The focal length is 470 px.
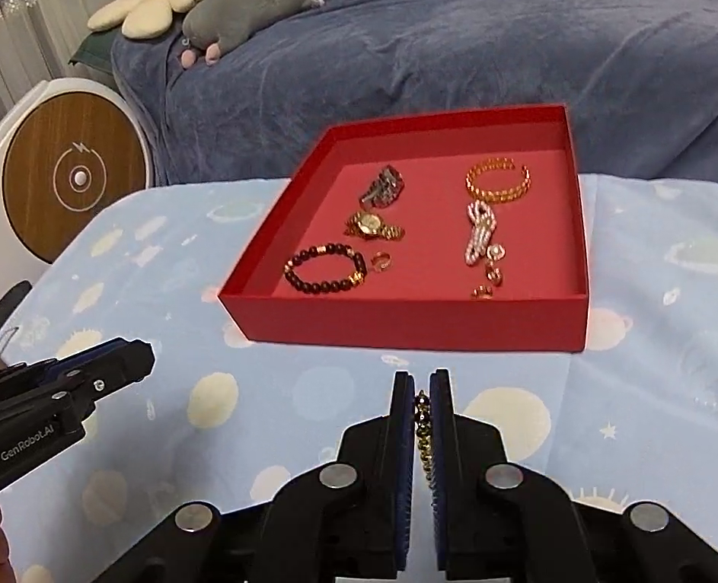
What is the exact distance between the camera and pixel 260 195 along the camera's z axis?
0.50 meters

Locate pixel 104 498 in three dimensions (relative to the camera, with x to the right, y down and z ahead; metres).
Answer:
(-0.187, 0.149, 0.278)

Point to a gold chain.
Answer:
(422, 434)

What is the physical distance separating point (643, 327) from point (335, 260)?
0.24 metres

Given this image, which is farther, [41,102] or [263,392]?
[41,102]

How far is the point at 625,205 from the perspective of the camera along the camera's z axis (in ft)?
1.04

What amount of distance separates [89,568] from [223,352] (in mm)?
197

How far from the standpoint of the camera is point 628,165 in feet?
2.26

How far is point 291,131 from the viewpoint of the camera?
994mm

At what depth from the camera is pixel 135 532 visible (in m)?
0.25

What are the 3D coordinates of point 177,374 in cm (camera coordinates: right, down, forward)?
(-14.4, 6.6, 34.6)

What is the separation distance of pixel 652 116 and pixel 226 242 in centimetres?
68.2

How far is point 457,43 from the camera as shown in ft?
2.45

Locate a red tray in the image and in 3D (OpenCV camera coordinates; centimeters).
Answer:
(433, 324), at (4.3, 1.9, 26.9)

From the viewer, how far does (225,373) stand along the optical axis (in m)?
0.33

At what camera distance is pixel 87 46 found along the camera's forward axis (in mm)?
1105

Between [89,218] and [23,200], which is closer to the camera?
[23,200]

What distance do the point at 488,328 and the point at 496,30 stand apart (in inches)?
27.14

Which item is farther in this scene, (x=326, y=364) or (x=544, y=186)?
(x=544, y=186)
